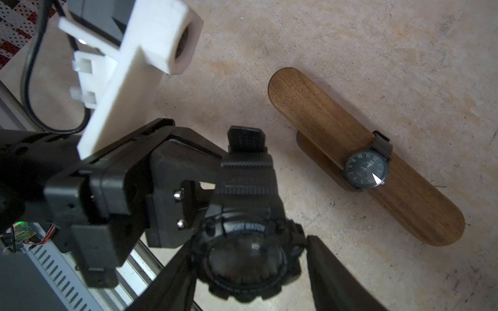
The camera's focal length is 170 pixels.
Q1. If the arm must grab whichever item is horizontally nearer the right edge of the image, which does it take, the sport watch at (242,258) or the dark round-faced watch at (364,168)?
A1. the dark round-faced watch

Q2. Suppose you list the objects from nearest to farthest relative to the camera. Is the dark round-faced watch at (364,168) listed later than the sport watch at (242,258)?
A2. yes

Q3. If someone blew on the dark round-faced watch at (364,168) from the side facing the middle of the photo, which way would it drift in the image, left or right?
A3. right

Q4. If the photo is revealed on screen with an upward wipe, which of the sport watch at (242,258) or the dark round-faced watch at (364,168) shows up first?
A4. the sport watch

